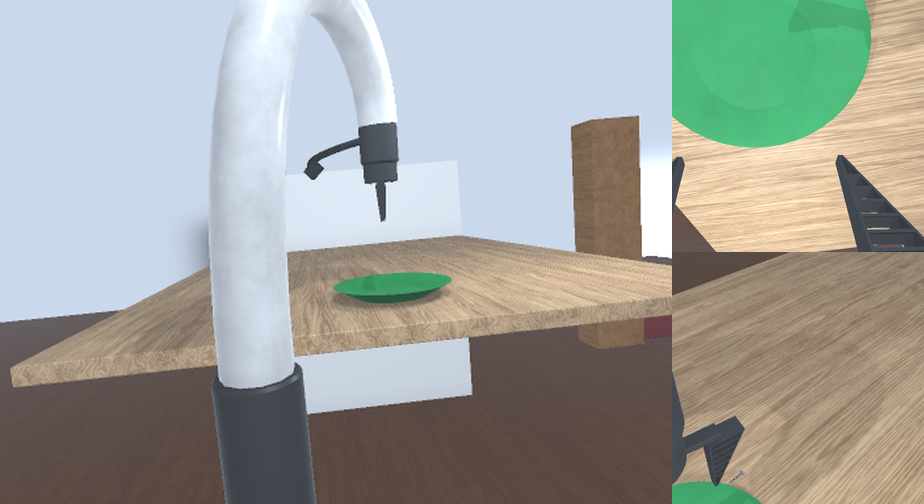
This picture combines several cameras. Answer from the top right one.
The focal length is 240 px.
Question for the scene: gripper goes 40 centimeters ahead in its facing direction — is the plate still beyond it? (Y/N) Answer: N.
